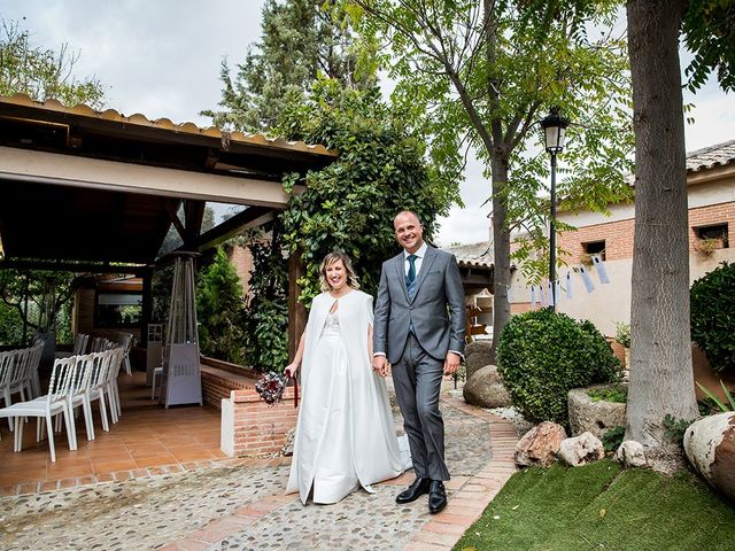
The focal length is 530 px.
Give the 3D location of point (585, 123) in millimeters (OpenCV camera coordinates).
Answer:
(3605, -2521, 8750)

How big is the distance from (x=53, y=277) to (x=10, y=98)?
483 inches

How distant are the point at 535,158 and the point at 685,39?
5.02m

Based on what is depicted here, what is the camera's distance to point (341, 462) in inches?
142

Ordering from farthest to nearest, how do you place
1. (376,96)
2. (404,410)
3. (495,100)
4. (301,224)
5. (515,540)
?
1. (495,100)
2. (376,96)
3. (301,224)
4. (404,410)
5. (515,540)

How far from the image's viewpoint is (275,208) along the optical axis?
588 centimetres

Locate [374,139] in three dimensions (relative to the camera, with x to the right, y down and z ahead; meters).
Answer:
(0.08, -1.54, 5.96)

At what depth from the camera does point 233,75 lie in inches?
789

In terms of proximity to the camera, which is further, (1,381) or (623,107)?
(623,107)

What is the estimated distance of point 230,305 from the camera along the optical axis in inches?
438

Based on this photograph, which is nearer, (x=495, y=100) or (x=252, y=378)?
(x=252, y=378)

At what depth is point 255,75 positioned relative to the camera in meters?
19.5

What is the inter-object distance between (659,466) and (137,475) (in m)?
3.97

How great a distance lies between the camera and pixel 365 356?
12.6 ft

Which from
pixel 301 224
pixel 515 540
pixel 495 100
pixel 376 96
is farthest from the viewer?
pixel 495 100

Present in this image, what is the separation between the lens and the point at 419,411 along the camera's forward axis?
3.30 meters

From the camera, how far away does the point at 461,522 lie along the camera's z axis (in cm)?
298

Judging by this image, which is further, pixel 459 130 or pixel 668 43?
pixel 459 130

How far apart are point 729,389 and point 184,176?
5017mm

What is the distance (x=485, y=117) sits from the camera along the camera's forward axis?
28.6ft

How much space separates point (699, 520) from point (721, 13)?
10.9 ft

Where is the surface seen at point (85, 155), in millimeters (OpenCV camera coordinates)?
(-2550, -1085, 4777)

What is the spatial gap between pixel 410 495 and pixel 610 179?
665 cm
